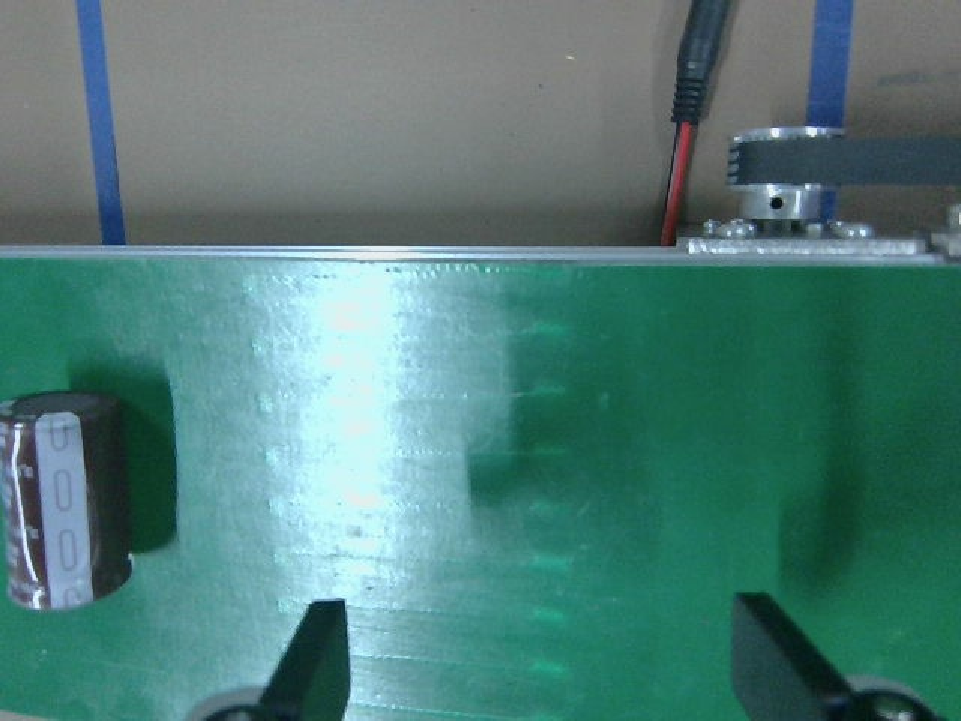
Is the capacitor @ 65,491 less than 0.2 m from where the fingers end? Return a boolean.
True
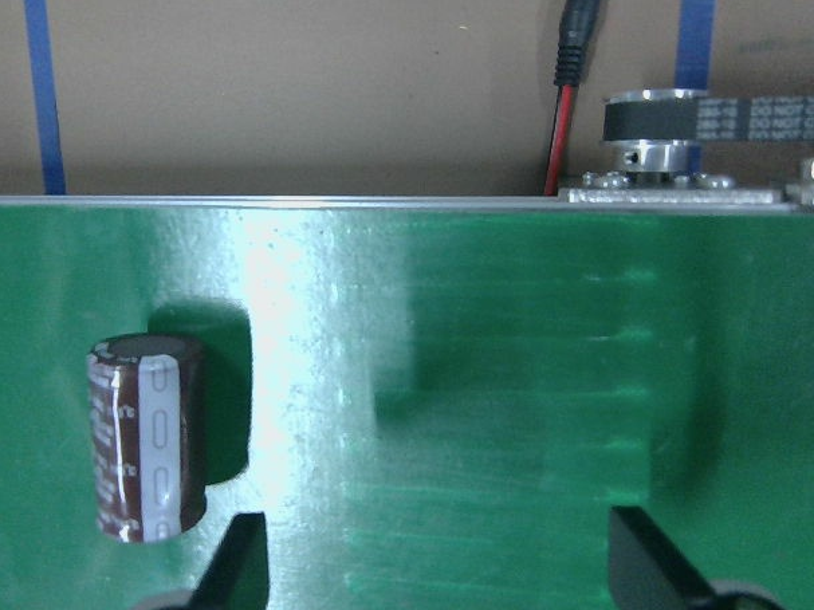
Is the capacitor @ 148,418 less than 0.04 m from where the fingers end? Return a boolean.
False
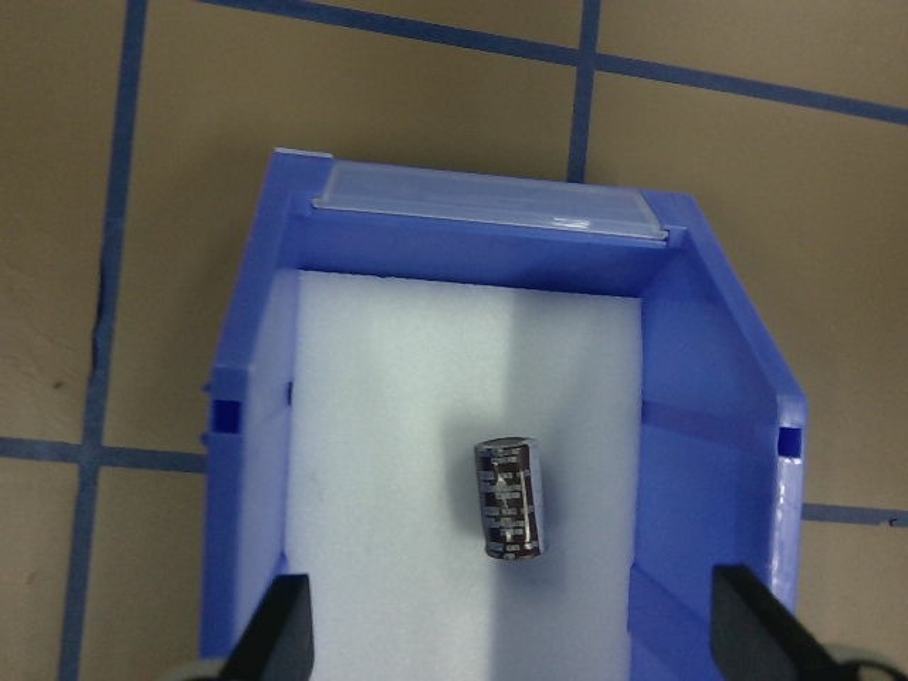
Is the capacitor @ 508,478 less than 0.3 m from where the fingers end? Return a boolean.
True
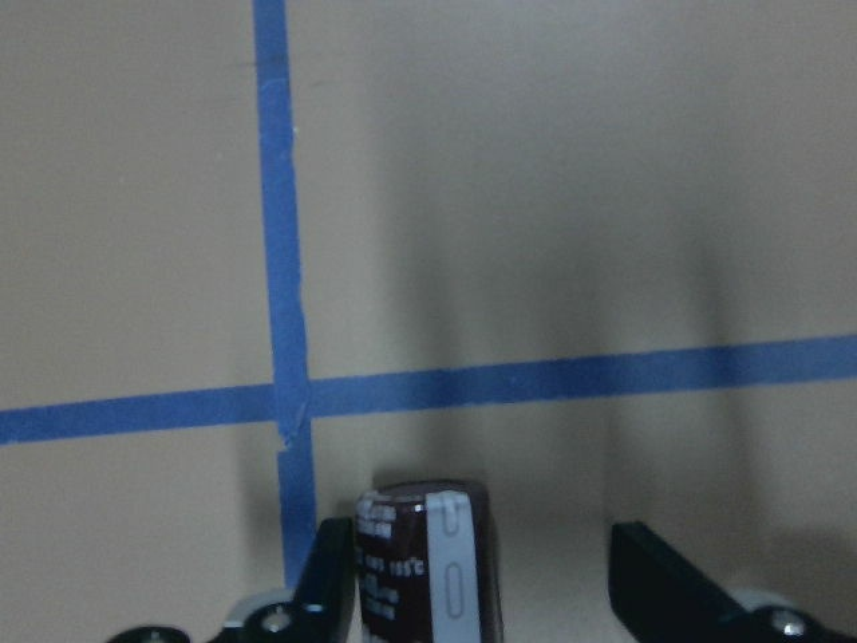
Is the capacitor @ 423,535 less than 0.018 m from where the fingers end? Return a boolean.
False
